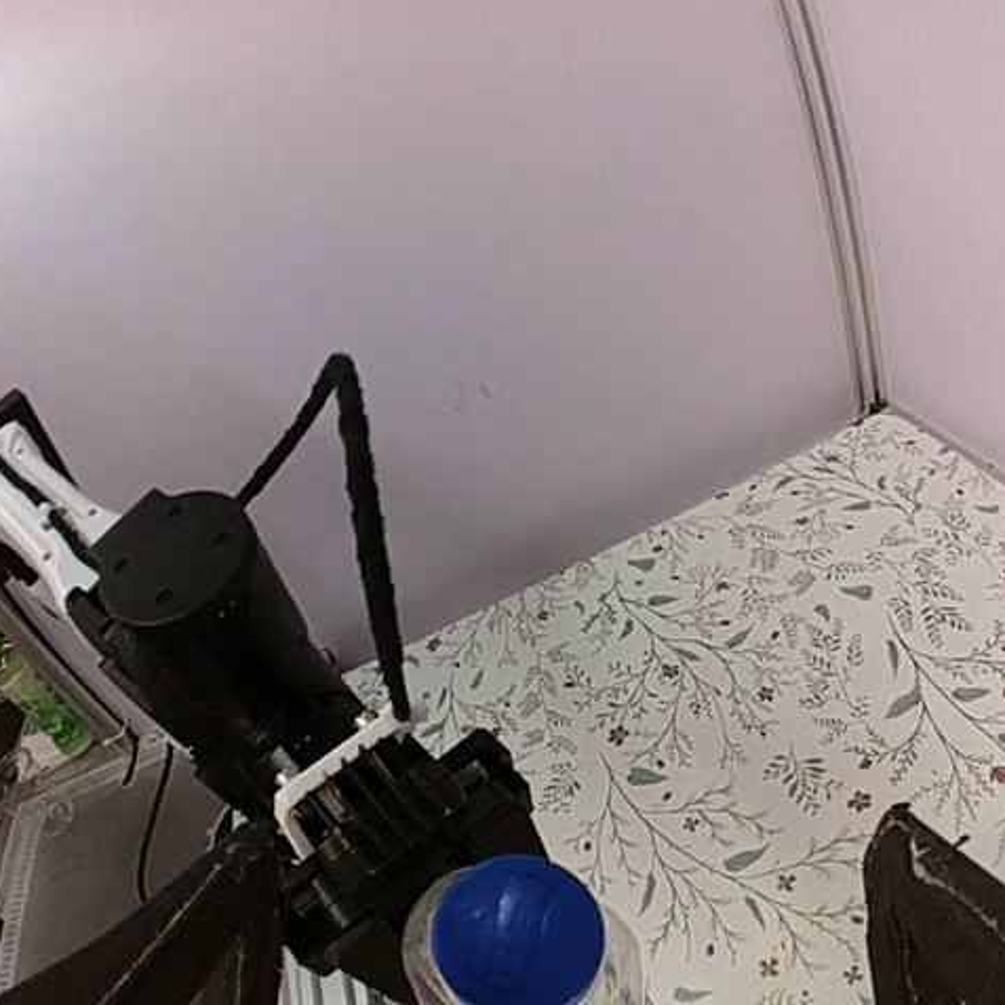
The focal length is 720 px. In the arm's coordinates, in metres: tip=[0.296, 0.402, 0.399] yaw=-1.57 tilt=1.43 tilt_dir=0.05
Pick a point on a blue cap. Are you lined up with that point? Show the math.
Blue cap: pixel (515, 921)
Going straight down, the gripper lands at: (621, 919)
Error right in the image ≈ -0.016 m
Error up in the image ≈ 0.000 m
Image right, in the arm's axes = (cos(yaw), sin(yaw)) = (cos(-1.57), sin(-1.57)) = (0.001, -1.000)
Image up, in the arm's axes = (-sin(yaw), cos(yaw)) = (1.000, 0.001)
Move = error right · image right + error up · image up = -0.016 · (0.001, -1.000) + 0.000 · (1.000, 0.001) = (0.000, 0.016) m
Goal = tip + move = (0.296, 0.402) + (0.000, 0.016) = (0.296, 0.418) m
Length of the move = √(0.000² + 0.016²) = 0.016 m
Lined up (within 0.02 m)? 0.016 < 0.02, so yes
